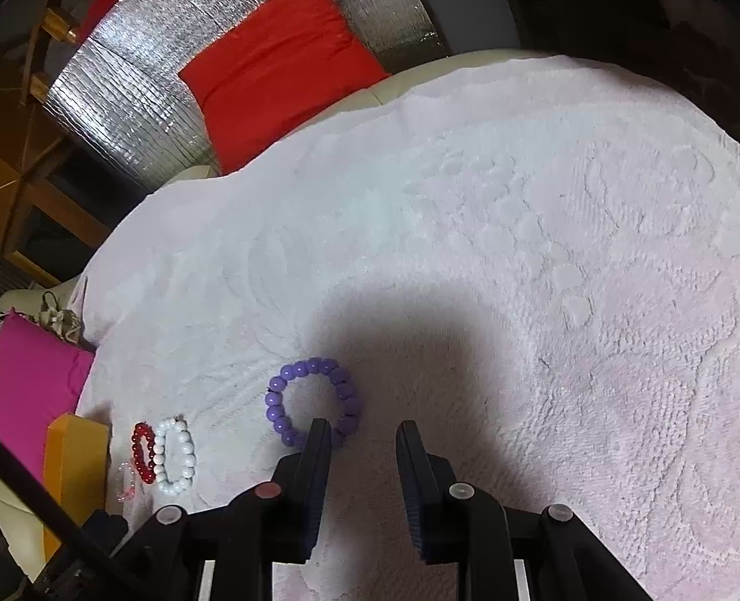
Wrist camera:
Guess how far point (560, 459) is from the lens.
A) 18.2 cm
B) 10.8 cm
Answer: B) 10.8 cm
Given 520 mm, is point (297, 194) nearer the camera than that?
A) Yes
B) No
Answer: A) Yes
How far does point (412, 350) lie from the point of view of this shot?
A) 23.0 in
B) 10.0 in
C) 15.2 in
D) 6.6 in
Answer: D) 6.6 in
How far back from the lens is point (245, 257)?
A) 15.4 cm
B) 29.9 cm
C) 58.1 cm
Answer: B) 29.9 cm
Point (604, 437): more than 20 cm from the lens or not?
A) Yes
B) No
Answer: B) No
